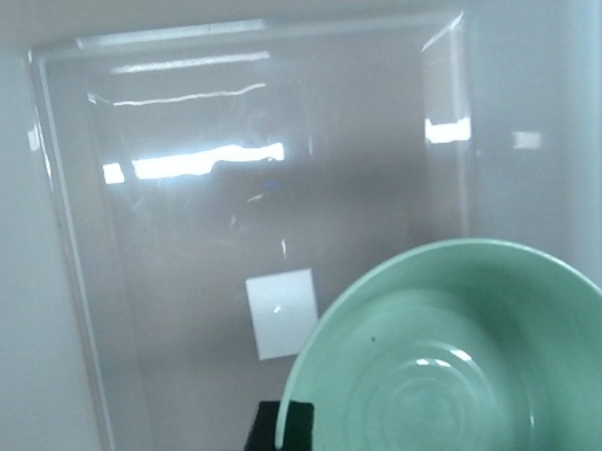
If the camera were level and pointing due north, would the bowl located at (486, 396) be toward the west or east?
east
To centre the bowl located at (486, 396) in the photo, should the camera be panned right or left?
right
